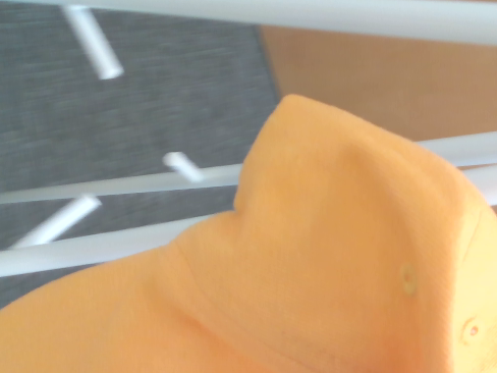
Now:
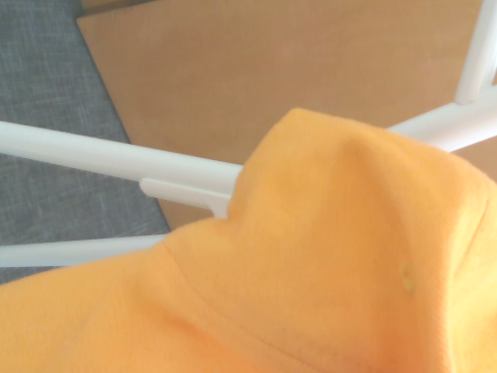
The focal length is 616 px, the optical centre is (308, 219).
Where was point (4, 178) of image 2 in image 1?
[171, 127]
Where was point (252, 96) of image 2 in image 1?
[412, 44]
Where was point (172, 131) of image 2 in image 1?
[324, 84]
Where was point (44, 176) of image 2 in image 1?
[204, 126]
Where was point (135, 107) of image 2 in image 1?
[288, 59]
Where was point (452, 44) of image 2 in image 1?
out of view
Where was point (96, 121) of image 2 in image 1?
[250, 73]
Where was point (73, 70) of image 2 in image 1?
[232, 21]
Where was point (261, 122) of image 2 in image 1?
[419, 72]
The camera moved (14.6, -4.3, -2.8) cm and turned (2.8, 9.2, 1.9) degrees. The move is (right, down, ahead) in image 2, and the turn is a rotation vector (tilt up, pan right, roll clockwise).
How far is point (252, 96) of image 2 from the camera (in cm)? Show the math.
Same point in image 1: (412, 44)
Lens distortion: small
Corrected for the turn = (412, 44) rotated by (-2.8, -9.2, -1.9) degrees = (306, 77)
Shift in x = 306 - 252 = 54 px
Pixels from centre = 306 - 308 = -2 px
Depth = (focal length * move right - pixels from centre * move ahead) / shift = (616 * 14.6 - (-2) * (-2.8)) / 54 = (8993.6 - 5.6) / 54 = 8988 / 54 = 166.4 cm
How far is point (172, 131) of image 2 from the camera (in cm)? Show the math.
Same point in image 1: (324, 84)
Lens distortion: small
Corrected for the turn = (324, 84) rotated by (-2.8, -9.2, -1.9) degrees = (221, 115)
Shift in x = 221 - 172 = 49 px
Pixels from centre = 221 - 308 = -87 px
Depth = (focal length * move right - pixels from centre * move ahead) / shift = (616 * 14.6 - (-87) * (-2.8)) / 49 = (8993.6 - 243.6) / 49 = 8750 / 49 = 178.6 cm
